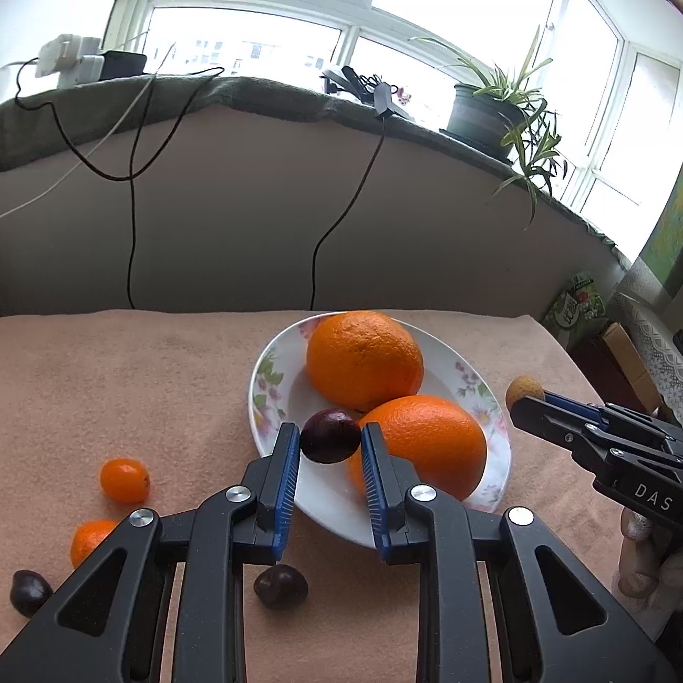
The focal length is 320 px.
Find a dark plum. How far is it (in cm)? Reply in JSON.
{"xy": [330, 436], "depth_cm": 11.5}
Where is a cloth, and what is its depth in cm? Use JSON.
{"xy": [74, 379], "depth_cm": 17.0}
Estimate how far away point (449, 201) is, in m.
0.415
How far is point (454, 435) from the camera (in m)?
0.143
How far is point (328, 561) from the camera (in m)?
0.144
